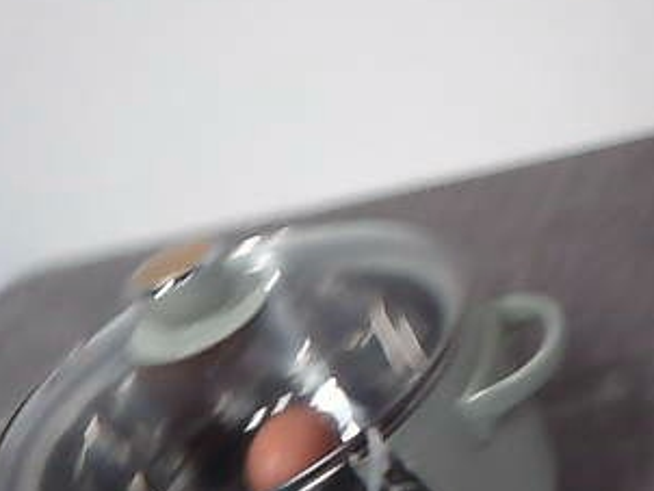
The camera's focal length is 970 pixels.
Q1. What is the distance between the camera and the point at (146,316)? Round it. Reply in plain English.
A1. From where the picture was taken, the point at (146,316) is about 44 centimeters away.

Q2. Depth reading at the point at (133,232)? Round it. Reply in plain English.
A2. Seen from the camera, the point at (133,232) lies at a depth of 106 centimeters.

Q3. Estimate the depth separation of the point at (432,44) relative to the point at (505,487). Round it. Reply in plain English.
A3. The additional distance from the camera to the point at (432,44), beyond the point at (505,487), is 43 centimeters.

